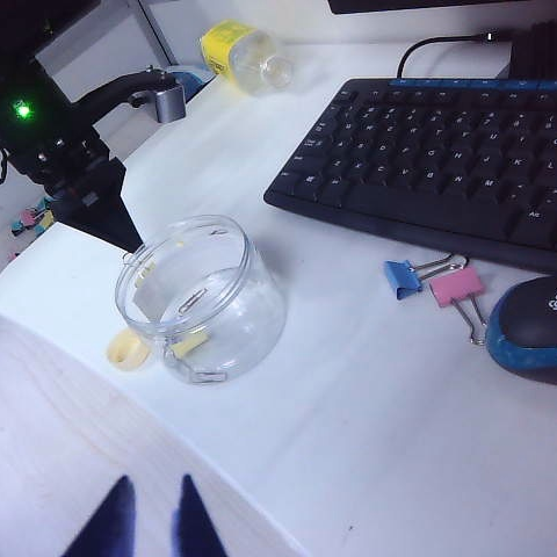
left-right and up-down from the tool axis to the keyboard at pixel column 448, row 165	right 165 millimeters / down 41 millimeters
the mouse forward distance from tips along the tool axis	144 millimeters
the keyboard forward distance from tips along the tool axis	285 millimeters
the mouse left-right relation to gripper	right
